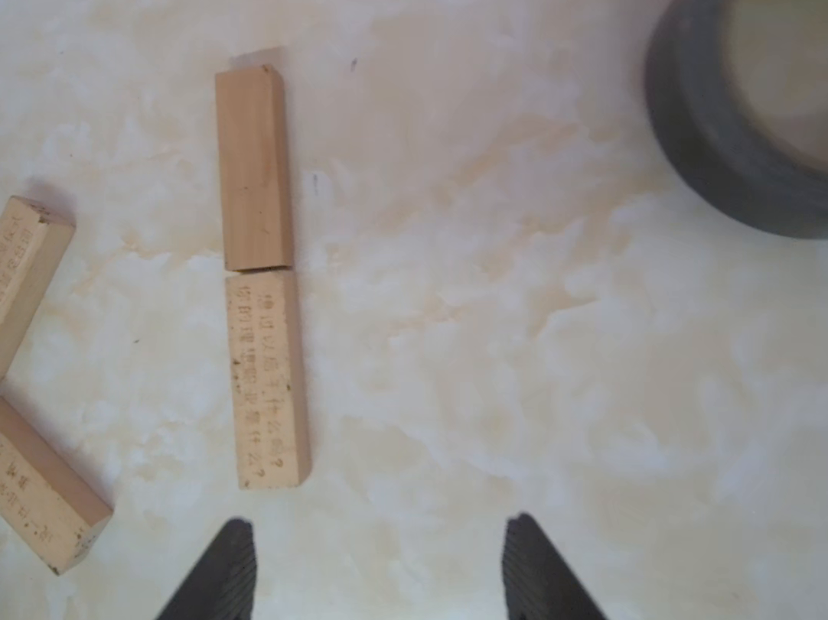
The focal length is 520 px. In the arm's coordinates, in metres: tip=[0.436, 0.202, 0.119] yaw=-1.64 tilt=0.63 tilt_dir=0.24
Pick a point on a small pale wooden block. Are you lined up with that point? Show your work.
Small pale wooden block: pixel (30, 485)
Spot straight below the gripper: (430, 435)
Gap right in the image ≈ -0.163 m
Gap up in the image ≈ -0.023 m
Image right, in the arm's axes = (cos(yaw), sin(yaw)) = (cos(-1.64), sin(-1.64)) = (-0.069, -0.998)
Image up, in the arm's axes = (-sin(yaw), cos(yaw)) = (0.998, -0.069)
Move = gap right * image right + gap up * image up = -0.163 * (-0.069, -0.998) + (-0.023) * (0.998, -0.069) = (-0.012, 0.164) m
New position = tip + move = (0.436, 0.202) + (-0.012, 0.164) = (0.424, 0.366) m
Distance to move = sqrt((-0.012)^2 + 0.164^2) = 0.164 m
Lined up (within 0.02 m)? 0.164 >= 0.02, so no
